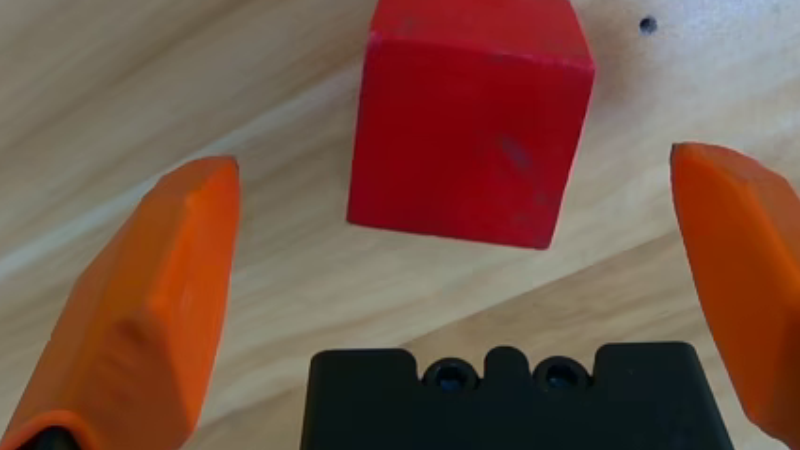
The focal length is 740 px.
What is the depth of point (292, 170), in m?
0.185
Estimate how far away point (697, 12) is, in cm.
16.1
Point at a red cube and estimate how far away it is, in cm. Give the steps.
Location: (467, 110)
Opposite edges: (361, 97), (583, 126)
Span in the image = √((583 - 361)² + (126 - 97)²) = 224 px
Physical span ≈ 3.9 cm
Depth = focal length × physical span / span in the image = 740 × 3.9 / 224 = 12.9 cm
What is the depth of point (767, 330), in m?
0.104
